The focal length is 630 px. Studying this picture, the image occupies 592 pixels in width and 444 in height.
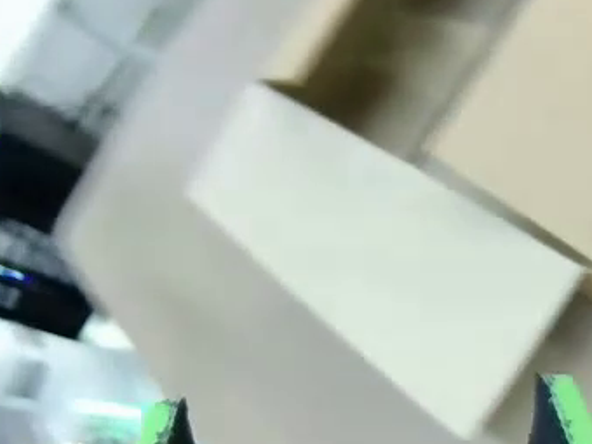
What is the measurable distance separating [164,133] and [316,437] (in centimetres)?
46.1

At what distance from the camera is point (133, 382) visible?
82.9 cm

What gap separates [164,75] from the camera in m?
0.870

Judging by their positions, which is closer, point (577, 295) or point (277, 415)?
point (577, 295)

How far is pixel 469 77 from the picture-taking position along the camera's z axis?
553mm

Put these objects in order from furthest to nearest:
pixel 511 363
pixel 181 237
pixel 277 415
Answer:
pixel 181 237 > pixel 277 415 > pixel 511 363

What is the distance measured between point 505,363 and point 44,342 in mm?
636

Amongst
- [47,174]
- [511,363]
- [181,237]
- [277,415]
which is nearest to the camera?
[511,363]

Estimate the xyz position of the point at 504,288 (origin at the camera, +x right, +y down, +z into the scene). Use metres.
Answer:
(0.122, 0.038, 0.358)

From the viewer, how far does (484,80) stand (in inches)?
14.86

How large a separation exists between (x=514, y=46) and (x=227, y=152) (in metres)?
0.272

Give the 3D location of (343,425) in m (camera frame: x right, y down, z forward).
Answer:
(0.039, 0.171, 0.513)

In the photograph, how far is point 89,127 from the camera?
104.31 inches

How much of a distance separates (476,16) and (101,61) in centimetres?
256.8

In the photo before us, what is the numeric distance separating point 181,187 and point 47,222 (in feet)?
4.126

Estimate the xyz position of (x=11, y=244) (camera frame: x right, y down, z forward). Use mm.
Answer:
(-1002, 69, 2080)

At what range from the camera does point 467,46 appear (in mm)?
566

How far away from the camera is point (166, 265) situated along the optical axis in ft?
2.375

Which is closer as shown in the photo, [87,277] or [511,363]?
[511,363]

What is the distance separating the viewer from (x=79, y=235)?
86.5 cm

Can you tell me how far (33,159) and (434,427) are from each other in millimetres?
1582

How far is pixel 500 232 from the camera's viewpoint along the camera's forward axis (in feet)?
1.224

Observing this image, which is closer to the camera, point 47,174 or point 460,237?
point 460,237
